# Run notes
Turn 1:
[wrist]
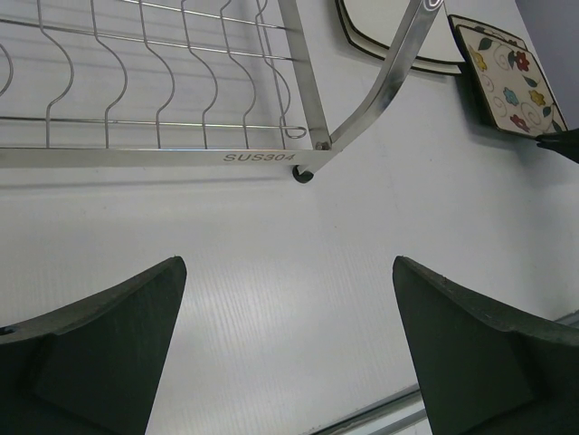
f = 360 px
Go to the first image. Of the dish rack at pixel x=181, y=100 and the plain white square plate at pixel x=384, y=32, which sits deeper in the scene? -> the plain white square plate
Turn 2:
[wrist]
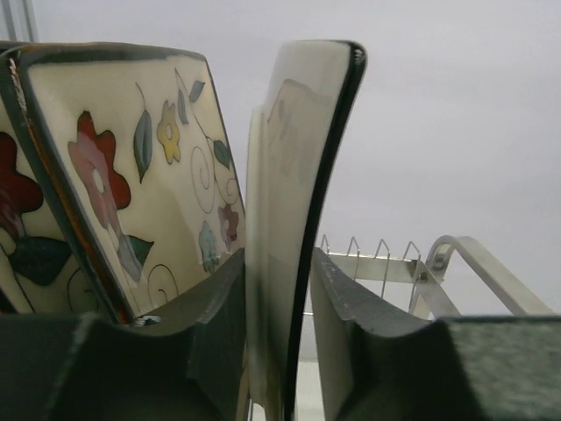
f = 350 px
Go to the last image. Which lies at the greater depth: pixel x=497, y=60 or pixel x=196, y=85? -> pixel x=497, y=60
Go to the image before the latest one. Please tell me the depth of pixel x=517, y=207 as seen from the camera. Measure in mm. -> approx. 552mm
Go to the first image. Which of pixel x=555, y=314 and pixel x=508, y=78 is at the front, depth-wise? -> pixel x=555, y=314
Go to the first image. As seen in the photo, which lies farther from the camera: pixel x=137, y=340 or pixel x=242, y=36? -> pixel x=242, y=36
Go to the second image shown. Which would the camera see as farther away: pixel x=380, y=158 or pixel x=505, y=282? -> pixel x=380, y=158
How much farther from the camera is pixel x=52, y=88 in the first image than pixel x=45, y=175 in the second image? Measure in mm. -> 226mm
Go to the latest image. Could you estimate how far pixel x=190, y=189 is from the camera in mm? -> approx. 206mm
